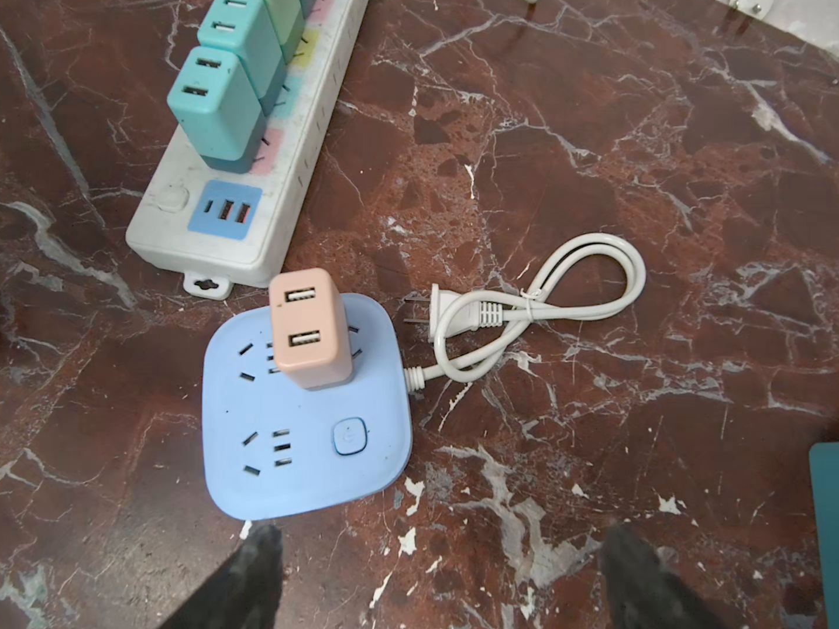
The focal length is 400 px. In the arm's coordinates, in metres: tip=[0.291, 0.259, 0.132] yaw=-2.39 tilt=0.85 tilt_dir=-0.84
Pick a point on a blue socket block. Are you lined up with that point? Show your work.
Blue socket block: at (235, 28)
Going straight down, the gripper lands at: (426, 513)
Error right in the picture: about -0.104 m
Error up in the picture: about 0.224 m
Picture right, in the arm's axes = (cos(yaw), sin(yaw)) = (cos(-2.39), sin(-2.39)) = (-0.731, -0.683)
Picture up, in the arm's axes = (-sin(yaw), cos(yaw)) = (0.683, -0.731)
Move = error right * picture right + error up * picture up = -0.104 * (-0.731, -0.683) + 0.224 * (0.683, -0.731) = (0.229, -0.093) m
New position = tip + move = (0.291, 0.259) + (0.229, -0.093) = (0.520, 0.166) m
Length of the move = sqrt(0.229^2 + (-0.093)^2) = 0.247 m
Lined up (within 0.02 m)? 0.247 >= 0.02, so no
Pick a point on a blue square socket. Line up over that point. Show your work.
Blue square socket: at (212, 99)
Going straight down, the gripper lands at: (426, 513)
Error right in the picture: about -0.109 m
Error up in the picture: about 0.180 m
Picture right, in the arm's axes = (cos(yaw), sin(yaw)) = (cos(-2.39), sin(-2.39)) = (-0.731, -0.683)
Picture up, in the arm's axes = (-sin(yaw), cos(yaw)) = (0.683, -0.731)
Move = error right * picture right + error up * picture up = -0.109 * (-0.731, -0.683) + 0.180 * (0.683, -0.731) = (0.203, -0.057) m
New position = tip + move = (0.291, 0.259) + (0.203, -0.057) = (0.494, 0.202) m
Length of the move = sqrt(0.203^2 + (-0.057)^2) = 0.211 m
Lined up already (within 0.02 m)? 0.211 >= 0.02, so no
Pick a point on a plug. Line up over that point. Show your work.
Plug: at (313, 360)
Going straight down, the gripper lands at: (426, 513)
Error right in the picture: about -0.046 m
Error up in the picture: about 0.056 m
Picture right, in the arm's axes = (cos(yaw), sin(yaw)) = (cos(-2.39), sin(-2.39)) = (-0.731, -0.683)
Picture up, in the arm's axes = (-sin(yaw), cos(yaw)) = (0.683, -0.731)
Move = error right * picture right + error up * picture up = -0.046 * (-0.731, -0.683) + 0.056 * (0.683, -0.731) = (0.072, -0.010) m
New position = tip + move = (0.291, 0.259) + (0.072, -0.010) = (0.363, 0.249) m
Length of the move = sqrt(0.072^2 + (-0.010)^2) = 0.073 m
Lined up already (within 0.02 m)? 0.073 >= 0.02, so no
